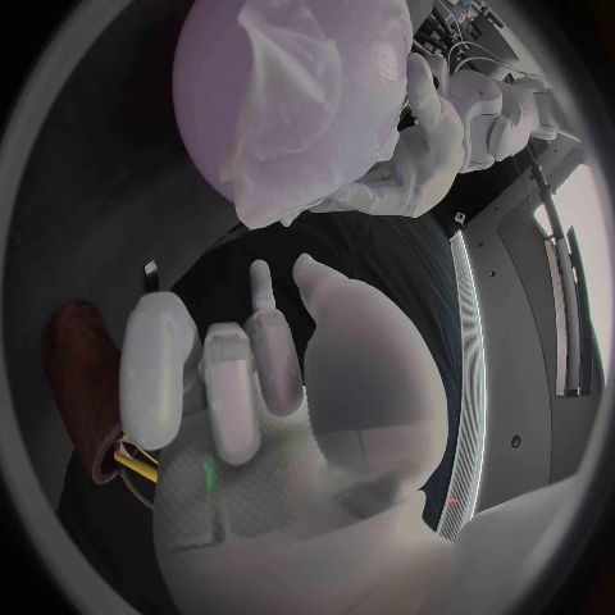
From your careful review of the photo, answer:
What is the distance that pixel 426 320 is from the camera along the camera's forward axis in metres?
0.995

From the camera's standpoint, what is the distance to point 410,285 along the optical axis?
1.010 meters

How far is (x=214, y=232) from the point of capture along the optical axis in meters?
0.233
